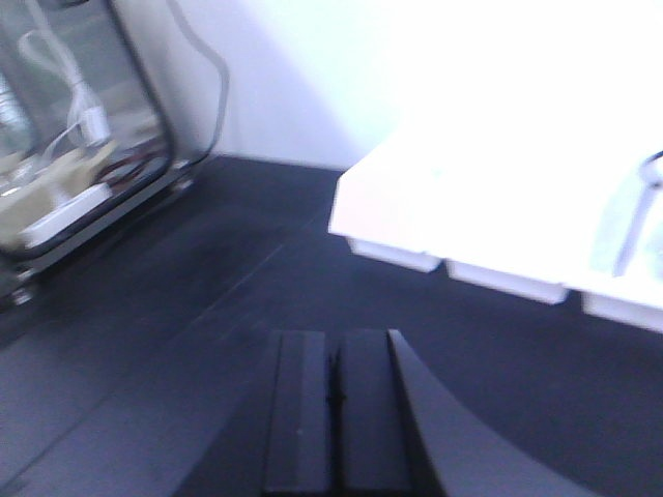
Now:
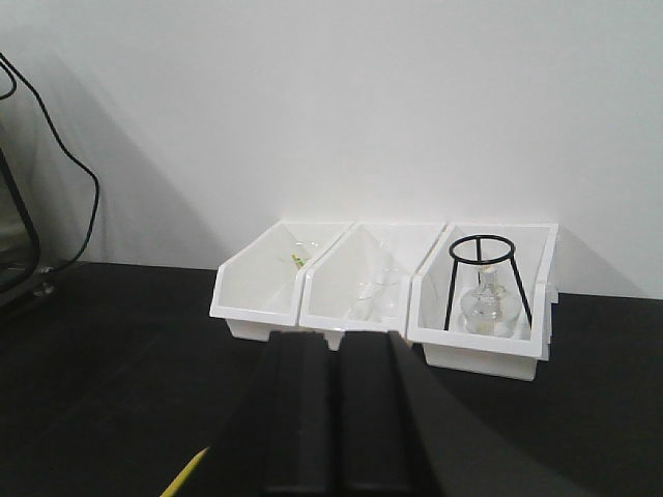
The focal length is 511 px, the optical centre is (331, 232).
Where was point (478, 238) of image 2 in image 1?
out of view
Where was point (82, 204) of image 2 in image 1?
[212, 93]
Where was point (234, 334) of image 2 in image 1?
[355, 252]
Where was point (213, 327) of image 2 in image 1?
[334, 242]
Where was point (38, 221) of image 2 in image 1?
[174, 110]
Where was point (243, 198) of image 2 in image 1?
[373, 91]
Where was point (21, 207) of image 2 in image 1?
[153, 98]
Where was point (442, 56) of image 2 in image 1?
out of view
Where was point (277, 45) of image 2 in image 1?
out of view
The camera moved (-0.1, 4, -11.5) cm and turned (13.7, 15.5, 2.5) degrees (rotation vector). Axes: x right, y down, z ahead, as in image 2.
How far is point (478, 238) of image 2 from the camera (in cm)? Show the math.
Same point in image 1: out of view, so can't triangulate
Depth ~ 69.5 cm
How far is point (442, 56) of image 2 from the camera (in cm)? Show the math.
Same point in image 1: out of view, so can't triangulate
Depth ~ 69.9 cm
